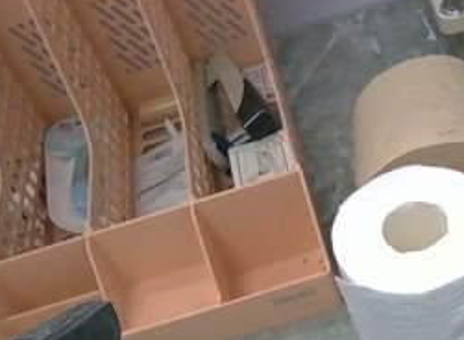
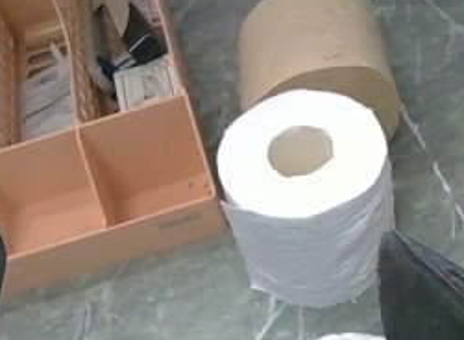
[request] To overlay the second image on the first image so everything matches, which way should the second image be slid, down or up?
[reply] down
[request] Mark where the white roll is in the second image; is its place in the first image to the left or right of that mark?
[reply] right
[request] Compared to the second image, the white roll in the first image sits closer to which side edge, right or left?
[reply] right
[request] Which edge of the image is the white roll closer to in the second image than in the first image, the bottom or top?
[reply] top
